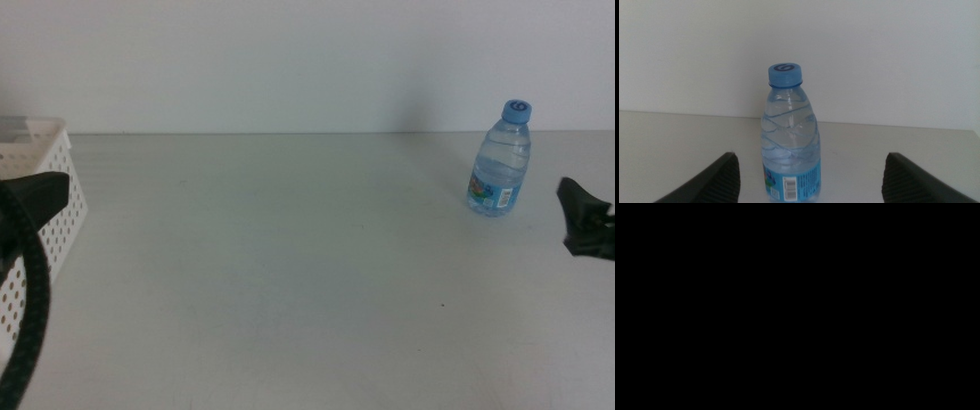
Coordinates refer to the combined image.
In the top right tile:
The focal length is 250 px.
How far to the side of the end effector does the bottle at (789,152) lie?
Left 15 mm.
